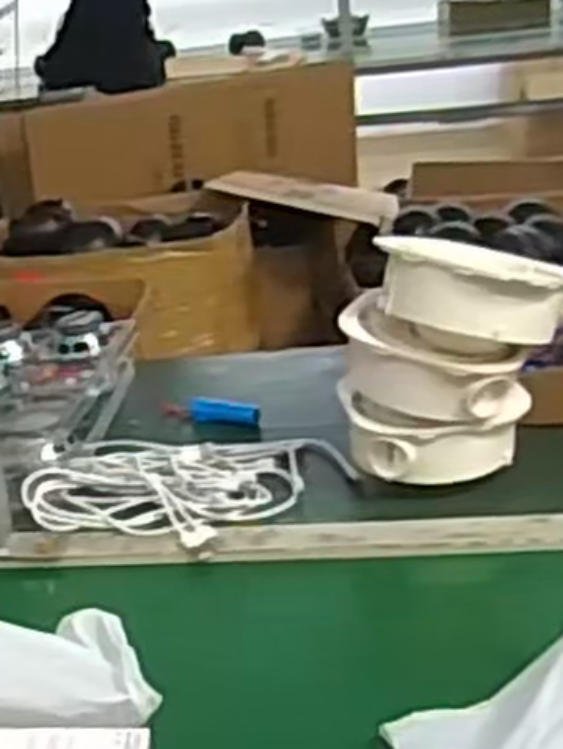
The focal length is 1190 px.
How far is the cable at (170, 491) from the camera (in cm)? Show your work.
Edge pixels: (19, 489), (359, 485)
Physical size ≈ 27.8 cm
Size in pixels = √((359 − 19)² + (489 − 485)²) = 340 px
Depth = focal length × physical size / size in pixels = 1190 × 27.8 / 340 = 97.3 cm
